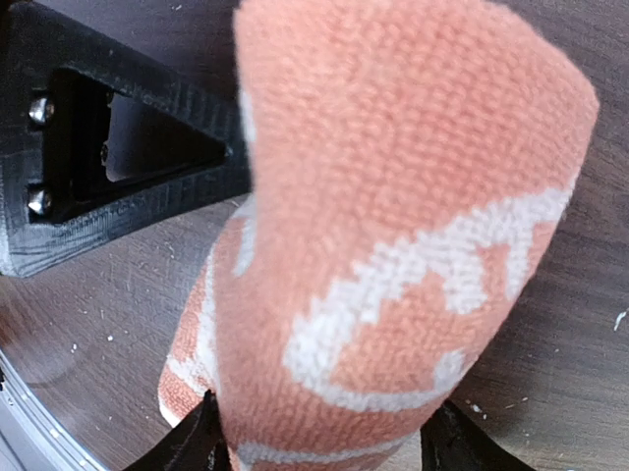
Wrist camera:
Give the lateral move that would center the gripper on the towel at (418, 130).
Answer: Maybe 15 mm to the right.
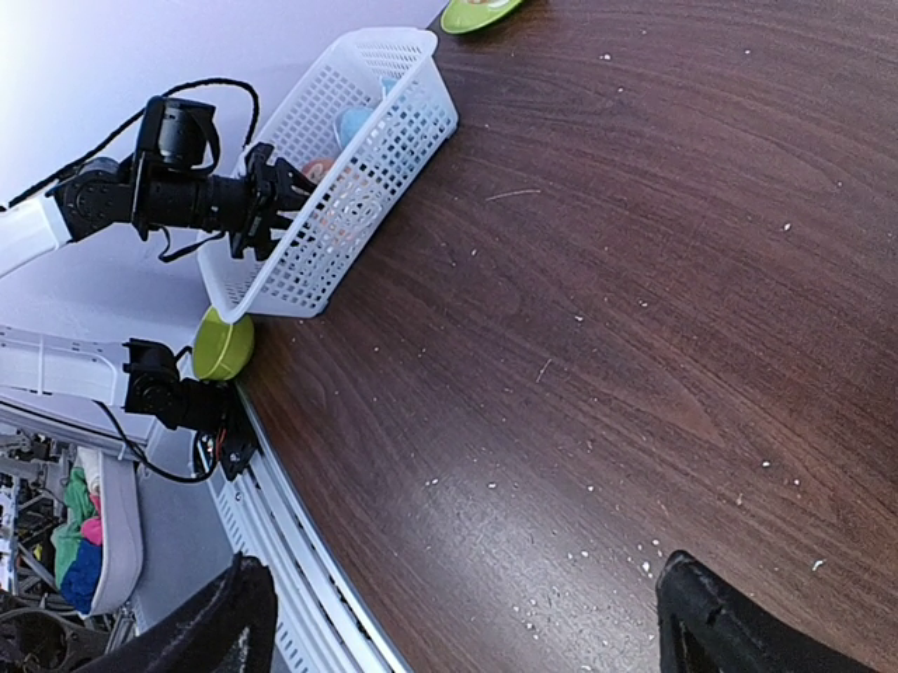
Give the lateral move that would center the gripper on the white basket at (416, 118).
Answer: Maybe 42 mm to the left.
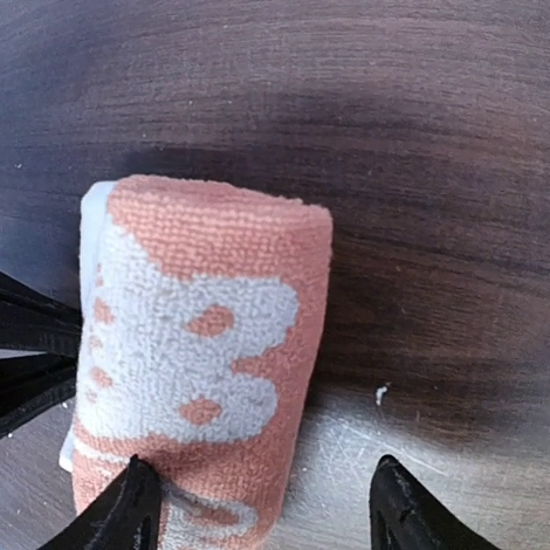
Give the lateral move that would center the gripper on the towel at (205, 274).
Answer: Maybe 12 mm to the left.
